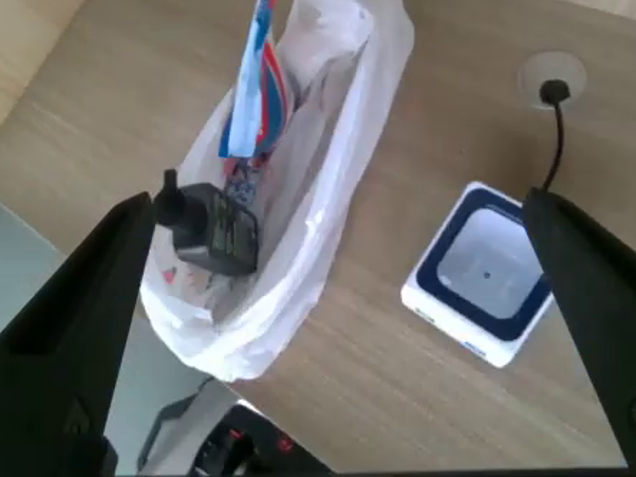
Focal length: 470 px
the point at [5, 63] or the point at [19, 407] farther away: point at [5, 63]
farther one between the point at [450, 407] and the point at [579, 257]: point at [450, 407]
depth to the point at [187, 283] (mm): 436
